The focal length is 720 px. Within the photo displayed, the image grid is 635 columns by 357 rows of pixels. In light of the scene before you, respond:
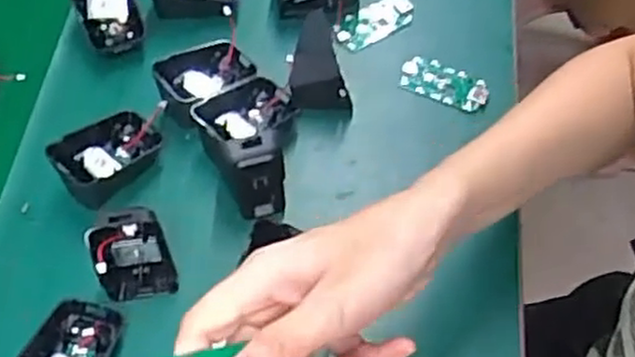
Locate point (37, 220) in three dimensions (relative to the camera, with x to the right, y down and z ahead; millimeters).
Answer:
(-188, 28, 482)

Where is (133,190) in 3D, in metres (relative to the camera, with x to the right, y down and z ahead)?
(-0.125, 0.008, 0.488)

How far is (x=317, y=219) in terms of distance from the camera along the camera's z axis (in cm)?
47.3

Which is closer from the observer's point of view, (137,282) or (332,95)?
(137,282)

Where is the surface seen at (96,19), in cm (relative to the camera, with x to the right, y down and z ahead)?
(-16.8, -12.1, 54.8)

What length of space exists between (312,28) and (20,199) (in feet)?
0.77

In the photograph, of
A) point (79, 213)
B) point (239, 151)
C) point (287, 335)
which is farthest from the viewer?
point (79, 213)

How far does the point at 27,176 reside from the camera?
493mm

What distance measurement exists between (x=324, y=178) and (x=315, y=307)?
0.21 meters

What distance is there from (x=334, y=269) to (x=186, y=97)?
9.21 inches

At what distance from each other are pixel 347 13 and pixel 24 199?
10.81 inches

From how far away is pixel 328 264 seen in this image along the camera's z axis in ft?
0.99

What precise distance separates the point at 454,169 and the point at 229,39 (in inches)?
9.96

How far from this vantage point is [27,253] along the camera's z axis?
471mm

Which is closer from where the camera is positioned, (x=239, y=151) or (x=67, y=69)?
(x=239, y=151)

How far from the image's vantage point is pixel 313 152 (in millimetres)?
504

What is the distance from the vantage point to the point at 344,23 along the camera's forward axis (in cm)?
55.7

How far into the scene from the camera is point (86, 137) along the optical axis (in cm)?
47.9

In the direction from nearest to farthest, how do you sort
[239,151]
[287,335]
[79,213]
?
[287,335] < [239,151] < [79,213]

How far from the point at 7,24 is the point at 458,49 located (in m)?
1.08

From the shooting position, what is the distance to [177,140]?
0.51m

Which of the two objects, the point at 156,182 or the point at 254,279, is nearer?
the point at 254,279

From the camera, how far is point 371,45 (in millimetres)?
549
